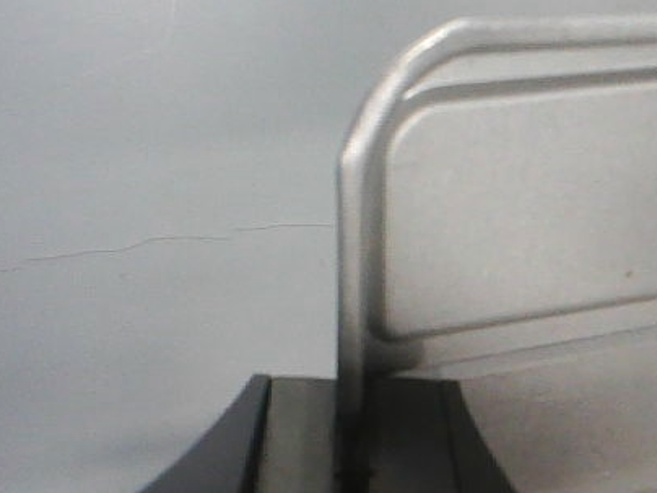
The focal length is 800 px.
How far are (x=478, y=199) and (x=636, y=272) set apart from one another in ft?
0.137

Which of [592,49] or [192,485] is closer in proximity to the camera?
[192,485]

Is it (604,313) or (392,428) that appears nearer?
(392,428)

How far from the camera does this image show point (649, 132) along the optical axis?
0.135m

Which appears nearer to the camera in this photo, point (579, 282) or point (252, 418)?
point (252, 418)

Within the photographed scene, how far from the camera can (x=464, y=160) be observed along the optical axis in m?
0.117

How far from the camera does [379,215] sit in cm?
11.5

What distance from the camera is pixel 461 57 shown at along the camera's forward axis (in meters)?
0.111

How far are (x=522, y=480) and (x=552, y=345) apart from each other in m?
0.026

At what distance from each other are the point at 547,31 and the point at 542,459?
7.9cm

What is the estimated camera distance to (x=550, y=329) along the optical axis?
5.60 inches

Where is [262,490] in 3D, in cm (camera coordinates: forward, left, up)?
(9.0, 0.7, -2.7)

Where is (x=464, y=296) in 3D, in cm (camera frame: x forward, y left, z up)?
(13.1, -2.2, -0.8)

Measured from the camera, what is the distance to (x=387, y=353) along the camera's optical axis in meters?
0.118

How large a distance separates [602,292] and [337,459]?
0.226 ft

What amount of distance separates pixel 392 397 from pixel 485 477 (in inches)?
0.78

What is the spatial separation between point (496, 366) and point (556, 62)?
0.172 feet

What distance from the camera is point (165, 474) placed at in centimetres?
8.9

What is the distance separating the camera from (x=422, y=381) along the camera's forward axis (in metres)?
0.115

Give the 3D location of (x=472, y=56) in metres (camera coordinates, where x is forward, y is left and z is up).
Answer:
(0.111, -0.020, 0.026)

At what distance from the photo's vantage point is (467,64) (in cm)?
11.2
